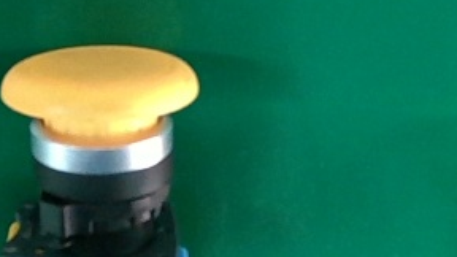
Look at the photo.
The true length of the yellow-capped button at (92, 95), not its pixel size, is 4 cm.
